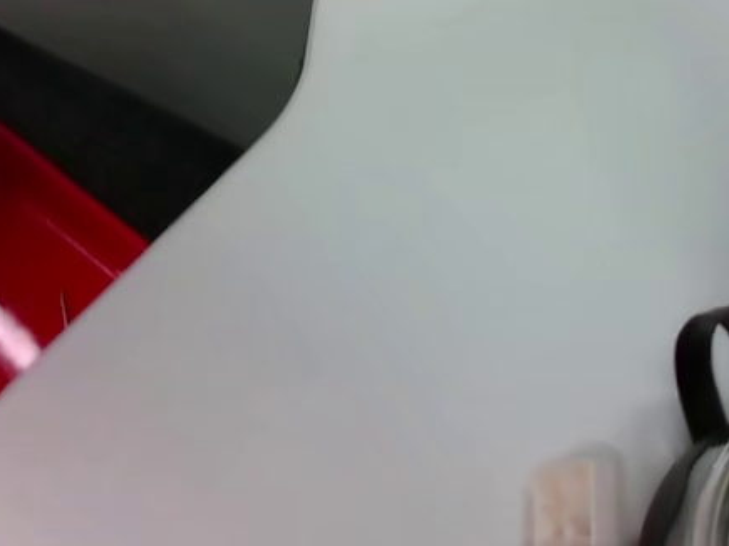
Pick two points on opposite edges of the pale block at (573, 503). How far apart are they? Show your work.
True size: about 1.8 cm
Edges: (530, 503), (615, 503)
Apparent size = 615 - 530 = 85 px
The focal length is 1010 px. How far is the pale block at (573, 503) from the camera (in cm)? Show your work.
Depth = focal length * true size / apparent size = 1010 * 1.8 / 85 = 21.4 cm
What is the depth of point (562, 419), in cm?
22.8
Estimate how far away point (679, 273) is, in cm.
24.9
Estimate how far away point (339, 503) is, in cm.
21.0
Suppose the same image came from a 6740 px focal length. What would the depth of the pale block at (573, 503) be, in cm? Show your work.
Depth = focal length * true size / apparent size = 6740 * 1.8 / 85 = 142.7 cm
